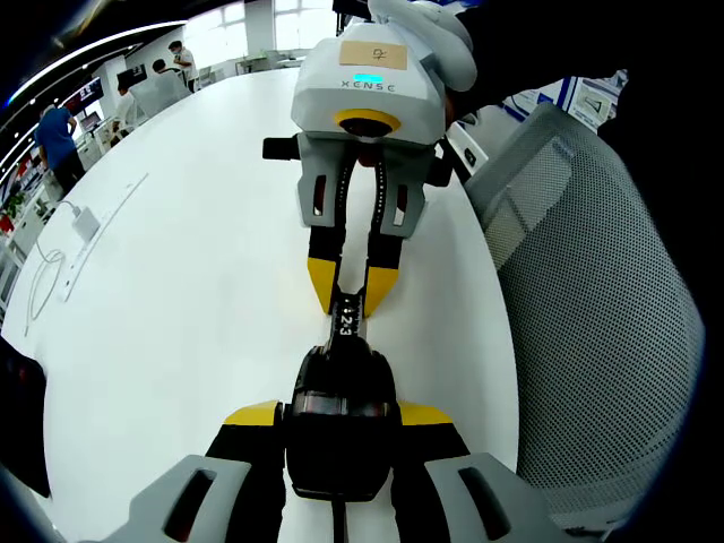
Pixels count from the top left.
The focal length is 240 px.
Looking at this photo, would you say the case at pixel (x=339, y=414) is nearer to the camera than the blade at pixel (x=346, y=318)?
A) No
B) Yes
B

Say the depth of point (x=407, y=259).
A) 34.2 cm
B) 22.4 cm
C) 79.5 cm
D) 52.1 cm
B

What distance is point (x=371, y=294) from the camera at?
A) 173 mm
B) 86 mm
A

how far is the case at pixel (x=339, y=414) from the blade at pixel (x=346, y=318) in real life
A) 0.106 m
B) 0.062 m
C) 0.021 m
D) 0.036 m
A

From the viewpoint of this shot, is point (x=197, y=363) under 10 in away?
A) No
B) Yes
B

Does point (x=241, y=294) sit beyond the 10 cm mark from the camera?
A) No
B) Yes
B

